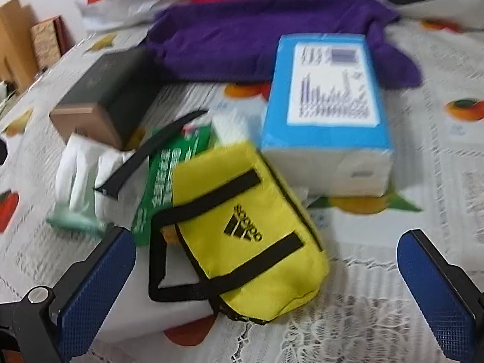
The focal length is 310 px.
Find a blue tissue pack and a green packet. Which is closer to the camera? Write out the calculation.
Blue tissue pack: pixel (325, 138), depth: about 19.9 cm
Green packet: pixel (192, 143), depth: about 24.2 cm
Depths: 19.9 < 24.2
Closer to the camera: blue tissue pack
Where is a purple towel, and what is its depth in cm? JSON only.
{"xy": [200, 41], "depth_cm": 44.2}
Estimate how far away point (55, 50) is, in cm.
79.3
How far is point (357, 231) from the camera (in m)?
0.21
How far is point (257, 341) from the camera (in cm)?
16.0
